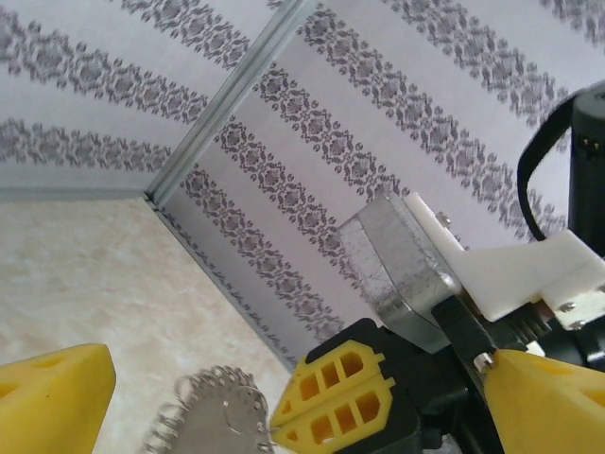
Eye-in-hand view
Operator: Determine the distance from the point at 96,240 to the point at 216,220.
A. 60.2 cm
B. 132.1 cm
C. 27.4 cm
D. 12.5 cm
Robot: C. 27.4 cm
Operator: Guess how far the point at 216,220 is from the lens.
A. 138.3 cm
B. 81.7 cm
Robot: B. 81.7 cm
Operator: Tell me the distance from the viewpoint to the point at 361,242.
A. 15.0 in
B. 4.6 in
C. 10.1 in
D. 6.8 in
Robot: B. 4.6 in
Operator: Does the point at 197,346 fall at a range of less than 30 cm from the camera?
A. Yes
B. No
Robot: B. No
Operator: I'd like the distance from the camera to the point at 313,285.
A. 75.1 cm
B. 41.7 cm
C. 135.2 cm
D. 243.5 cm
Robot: A. 75.1 cm
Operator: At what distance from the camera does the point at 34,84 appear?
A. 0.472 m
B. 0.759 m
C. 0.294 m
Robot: A. 0.472 m
